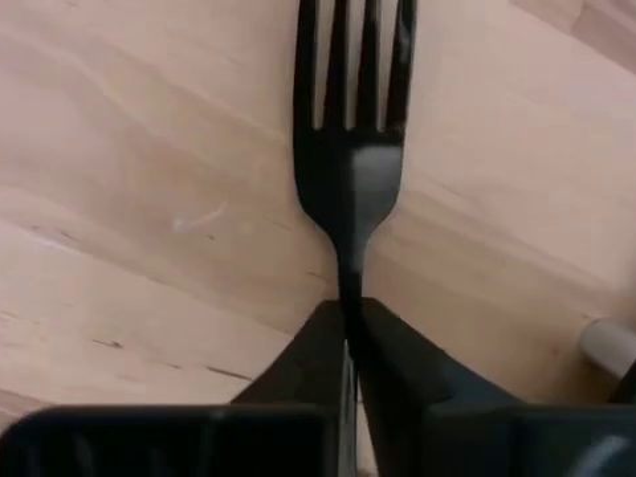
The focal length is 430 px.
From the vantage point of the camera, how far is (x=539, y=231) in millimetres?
99

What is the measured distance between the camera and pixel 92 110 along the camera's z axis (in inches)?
3.39

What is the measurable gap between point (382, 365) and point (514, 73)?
6.7 cm

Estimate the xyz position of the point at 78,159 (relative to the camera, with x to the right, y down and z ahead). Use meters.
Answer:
(-0.049, -0.016, 0.088)

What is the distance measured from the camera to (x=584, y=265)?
10.2 cm

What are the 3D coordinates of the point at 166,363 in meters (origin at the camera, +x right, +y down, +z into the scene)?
(-0.035, 0.029, 0.099)

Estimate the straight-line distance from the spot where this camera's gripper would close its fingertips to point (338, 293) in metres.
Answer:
0.016

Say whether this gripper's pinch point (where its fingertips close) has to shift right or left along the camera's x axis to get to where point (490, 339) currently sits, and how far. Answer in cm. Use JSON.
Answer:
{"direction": "right", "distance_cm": 3.3}

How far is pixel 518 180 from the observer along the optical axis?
0.317 feet

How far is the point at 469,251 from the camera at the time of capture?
0.099 metres

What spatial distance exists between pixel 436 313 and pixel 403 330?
0.020 metres

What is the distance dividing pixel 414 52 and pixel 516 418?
75 mm

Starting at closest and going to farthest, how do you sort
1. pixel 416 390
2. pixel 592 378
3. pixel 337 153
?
1. pixel 416 390
2. pixel 337 153
3. pixel 592 378

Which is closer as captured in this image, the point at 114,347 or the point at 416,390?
the point at 416,390

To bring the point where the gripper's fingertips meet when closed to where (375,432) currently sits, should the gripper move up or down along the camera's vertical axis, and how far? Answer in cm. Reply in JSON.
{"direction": "down", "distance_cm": 1.9}

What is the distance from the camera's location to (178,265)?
93 millimetres

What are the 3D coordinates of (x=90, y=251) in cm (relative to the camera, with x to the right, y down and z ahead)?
(-4.9, 0.3, 9.2)

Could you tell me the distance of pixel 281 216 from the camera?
3.58 inches

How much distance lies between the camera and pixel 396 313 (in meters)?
0.101

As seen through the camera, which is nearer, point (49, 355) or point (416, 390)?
point (416, 390)

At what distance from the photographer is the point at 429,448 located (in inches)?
2.25

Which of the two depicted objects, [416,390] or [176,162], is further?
[176,162]

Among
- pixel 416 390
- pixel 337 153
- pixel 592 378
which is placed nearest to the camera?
pixel 416 390

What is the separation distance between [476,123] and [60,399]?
0.113 metres

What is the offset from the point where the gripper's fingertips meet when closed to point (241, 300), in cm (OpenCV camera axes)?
(-2.6, -0.6, -1.5)

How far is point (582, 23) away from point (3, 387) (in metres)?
0.151
